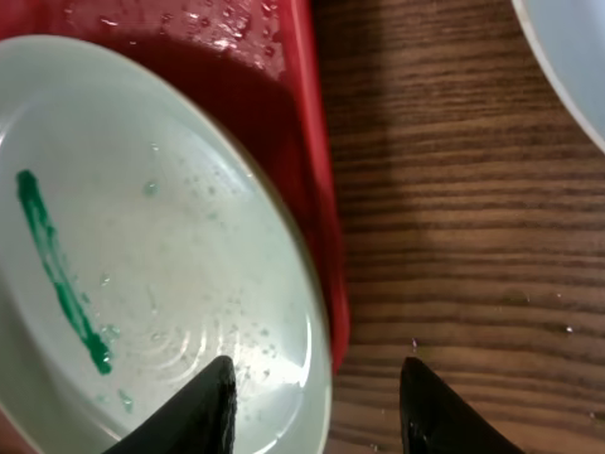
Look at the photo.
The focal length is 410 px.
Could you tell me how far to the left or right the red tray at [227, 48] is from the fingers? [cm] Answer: 2.6 centimeters to the left.
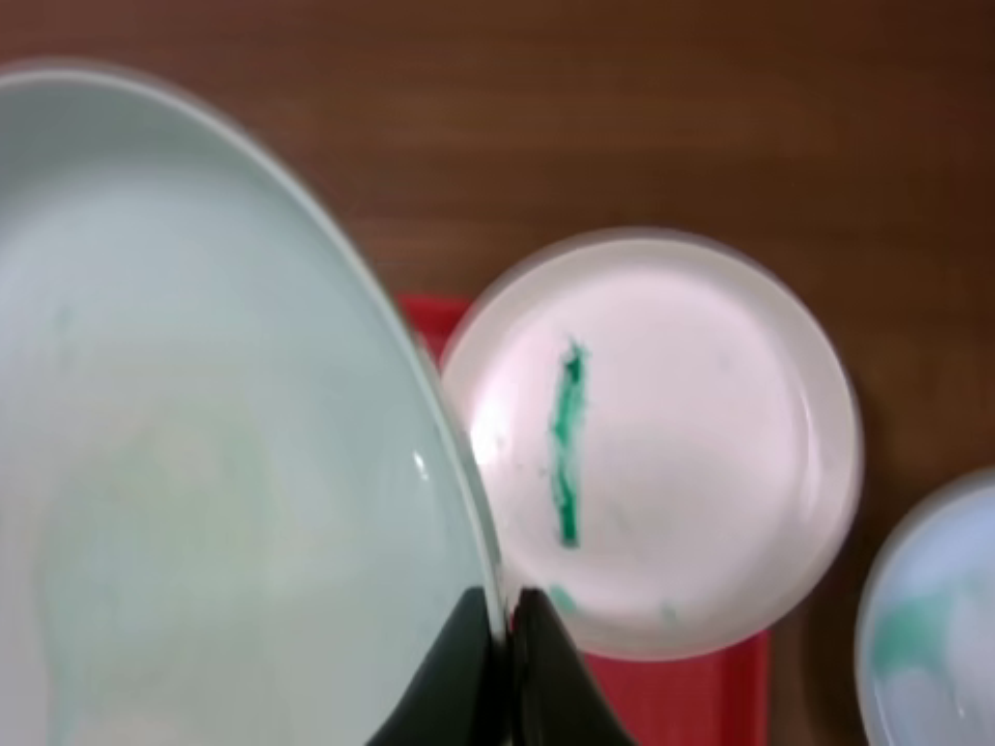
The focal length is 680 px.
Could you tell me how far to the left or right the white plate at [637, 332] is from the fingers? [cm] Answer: 6.3 centimeters to the right.
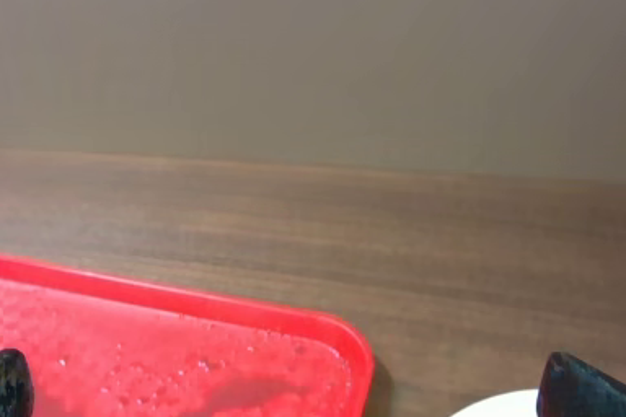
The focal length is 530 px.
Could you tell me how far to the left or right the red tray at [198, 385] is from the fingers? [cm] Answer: 5.7 centimeters to the left.
